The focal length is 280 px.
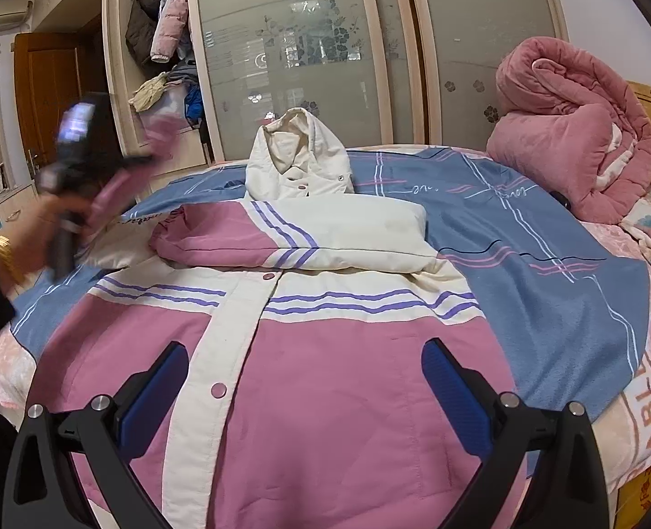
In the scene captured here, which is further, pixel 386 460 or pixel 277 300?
pixel 277 300

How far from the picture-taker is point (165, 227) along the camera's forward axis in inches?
15.91

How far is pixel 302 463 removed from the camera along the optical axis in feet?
0.535

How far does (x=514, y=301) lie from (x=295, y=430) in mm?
273

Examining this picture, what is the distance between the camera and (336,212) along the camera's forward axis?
0.412 m

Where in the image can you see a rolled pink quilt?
(570, 125)

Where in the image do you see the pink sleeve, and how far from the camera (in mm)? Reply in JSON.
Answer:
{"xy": [120, 184], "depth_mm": 240}

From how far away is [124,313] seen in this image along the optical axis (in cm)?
28.4

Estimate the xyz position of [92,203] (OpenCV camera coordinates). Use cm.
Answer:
(-25.5, -6.8, 22.5)

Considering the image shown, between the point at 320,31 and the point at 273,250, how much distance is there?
107.6 cm

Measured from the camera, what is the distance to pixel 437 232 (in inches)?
17.25

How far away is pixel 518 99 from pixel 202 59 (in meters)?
1.277

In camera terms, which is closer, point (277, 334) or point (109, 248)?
point (277, 334)

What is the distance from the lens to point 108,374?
21.0 cm

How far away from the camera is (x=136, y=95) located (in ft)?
3.494

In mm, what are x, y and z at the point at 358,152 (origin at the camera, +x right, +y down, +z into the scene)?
(127, -413, 975)

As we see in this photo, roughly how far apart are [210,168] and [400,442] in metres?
1.230

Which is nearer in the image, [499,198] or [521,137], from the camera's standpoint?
[499,198]

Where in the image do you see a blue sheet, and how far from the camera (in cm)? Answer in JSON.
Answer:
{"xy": [538, 257], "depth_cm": 34.7}

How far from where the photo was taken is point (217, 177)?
0.908 m
